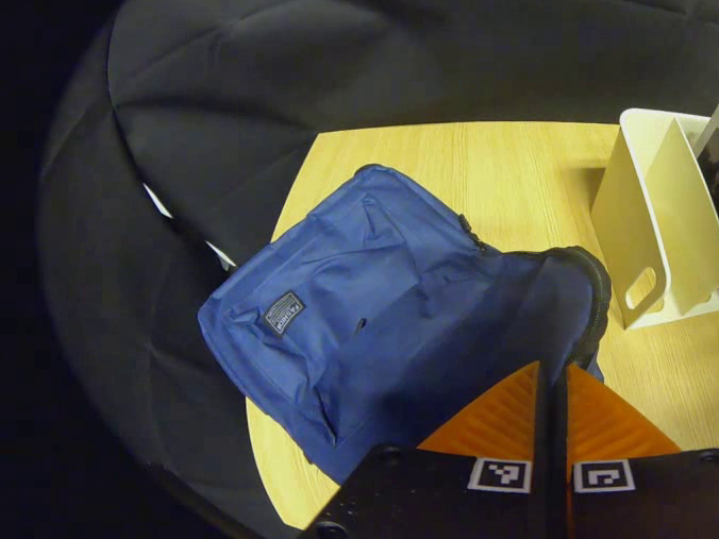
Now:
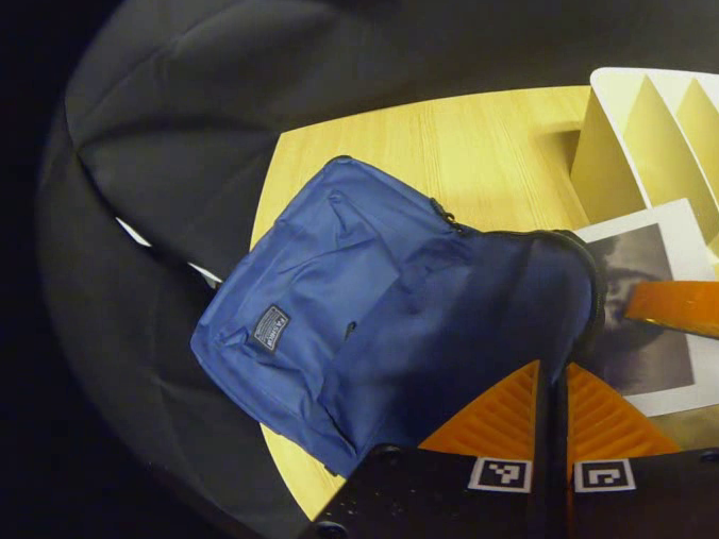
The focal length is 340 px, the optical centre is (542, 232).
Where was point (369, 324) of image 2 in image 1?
[380, 323]
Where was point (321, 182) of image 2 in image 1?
[357, 185]
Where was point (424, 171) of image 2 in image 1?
[451, 192]
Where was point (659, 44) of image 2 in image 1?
[692, 89]
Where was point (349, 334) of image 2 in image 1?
[359, 330]
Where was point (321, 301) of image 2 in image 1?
[339, 295]
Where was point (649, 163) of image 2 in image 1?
[667, 205]
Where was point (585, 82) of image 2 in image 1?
[615, 121]
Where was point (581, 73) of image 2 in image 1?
[611, 112]
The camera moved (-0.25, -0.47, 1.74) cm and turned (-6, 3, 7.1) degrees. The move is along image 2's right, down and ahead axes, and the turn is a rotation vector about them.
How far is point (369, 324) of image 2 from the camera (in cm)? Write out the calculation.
In image 1: (380, 323)
Lens distortion: too large to triangulate
Estimated depth ≈ 26.5 cm
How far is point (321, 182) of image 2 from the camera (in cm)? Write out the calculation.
In image 1: (357, 185)
Lens distortion: too large to triangulate
Estimated depth ≈ 31.1 cm
